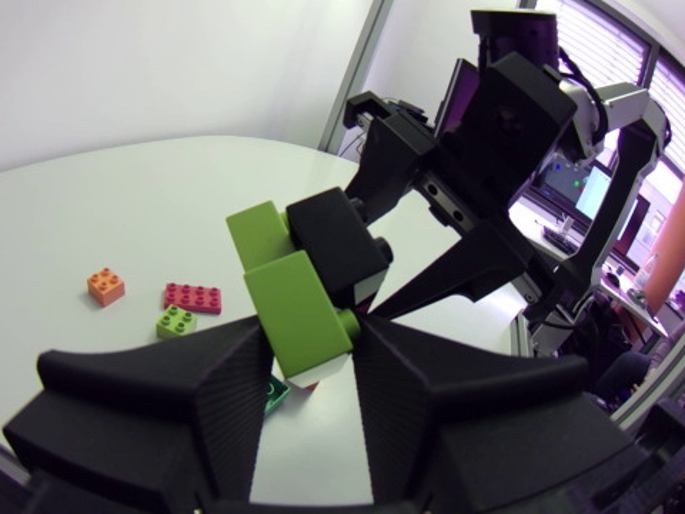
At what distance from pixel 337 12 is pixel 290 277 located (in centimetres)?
127.6

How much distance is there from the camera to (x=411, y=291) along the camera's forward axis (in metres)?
0.134

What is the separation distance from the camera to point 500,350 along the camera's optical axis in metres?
0.464

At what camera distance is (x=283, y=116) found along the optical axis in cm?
110.0

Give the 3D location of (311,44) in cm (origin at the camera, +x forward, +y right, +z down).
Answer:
(98.2, -9.5, -75.7)

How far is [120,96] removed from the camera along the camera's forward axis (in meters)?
0.513

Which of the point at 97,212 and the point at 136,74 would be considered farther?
the point at 136,74

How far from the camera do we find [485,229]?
5.29 inches

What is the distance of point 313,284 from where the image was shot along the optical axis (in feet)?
0.301

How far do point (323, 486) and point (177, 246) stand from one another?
0.338m

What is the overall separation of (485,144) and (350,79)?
3.101ft

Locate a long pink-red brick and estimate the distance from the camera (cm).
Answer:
(191, 297), 32.1 cm

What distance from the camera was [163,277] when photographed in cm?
33.8

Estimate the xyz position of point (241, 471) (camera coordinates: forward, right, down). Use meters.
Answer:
(0.068, -0.024, 0.057)

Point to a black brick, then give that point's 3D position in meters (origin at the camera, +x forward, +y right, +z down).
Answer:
[337, 244], at (0.100, -0.002, -0.004)

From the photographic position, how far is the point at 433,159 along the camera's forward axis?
0.532 ft

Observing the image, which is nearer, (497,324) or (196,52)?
(497,324)

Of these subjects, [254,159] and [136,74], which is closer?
[136,74]

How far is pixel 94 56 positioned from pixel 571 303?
3.132ft

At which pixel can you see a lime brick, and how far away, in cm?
[296,291], 9.1 cm
